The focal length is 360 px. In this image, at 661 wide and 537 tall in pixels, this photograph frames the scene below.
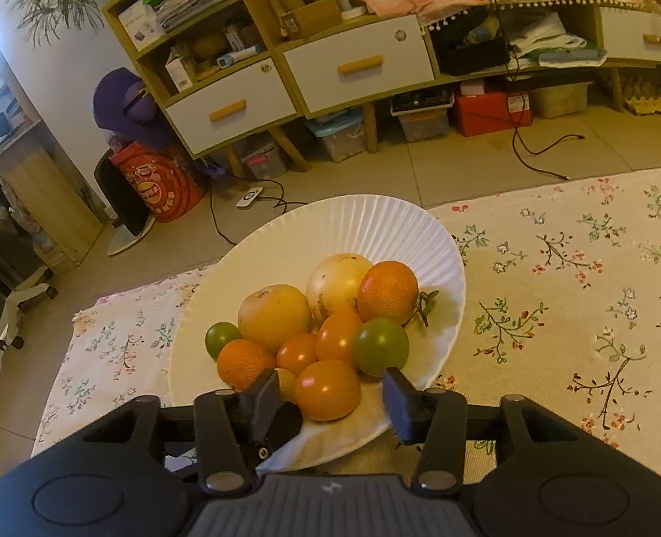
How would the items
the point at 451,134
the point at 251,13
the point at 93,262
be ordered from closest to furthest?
1. the point at 251,13
2. the point at 451,134
3. the point at 93,262

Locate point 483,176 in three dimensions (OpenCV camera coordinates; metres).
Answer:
(0.377, -0.233, 0.814)

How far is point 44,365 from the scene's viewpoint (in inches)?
39.53

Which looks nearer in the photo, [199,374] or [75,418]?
[199,374]

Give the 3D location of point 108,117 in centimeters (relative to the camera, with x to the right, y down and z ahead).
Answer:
(-70.6, -49.8, 91.9)

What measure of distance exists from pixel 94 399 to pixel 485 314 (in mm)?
356

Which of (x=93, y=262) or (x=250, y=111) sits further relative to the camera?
(x=93, y=262)

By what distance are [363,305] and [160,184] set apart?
1201mm

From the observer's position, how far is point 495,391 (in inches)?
6.97

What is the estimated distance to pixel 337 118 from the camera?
0.999 meters

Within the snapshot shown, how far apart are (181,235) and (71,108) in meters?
0.847

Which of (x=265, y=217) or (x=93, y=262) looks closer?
(x=265, y=217)

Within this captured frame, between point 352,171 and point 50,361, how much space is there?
4.136 feet

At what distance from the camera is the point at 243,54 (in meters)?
0.843

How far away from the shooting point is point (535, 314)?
0.199 m

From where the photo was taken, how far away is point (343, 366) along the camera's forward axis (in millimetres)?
177

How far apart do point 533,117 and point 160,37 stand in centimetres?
111.7

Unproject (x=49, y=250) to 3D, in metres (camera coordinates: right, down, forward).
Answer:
(-1.377, -0.118, 1.366)

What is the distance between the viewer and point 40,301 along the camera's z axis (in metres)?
1.404

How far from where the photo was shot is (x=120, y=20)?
720 millimetres

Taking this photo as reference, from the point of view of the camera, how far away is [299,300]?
0.765 ft

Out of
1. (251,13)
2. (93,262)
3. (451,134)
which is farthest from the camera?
(93,262)

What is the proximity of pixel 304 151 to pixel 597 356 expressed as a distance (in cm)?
108.1
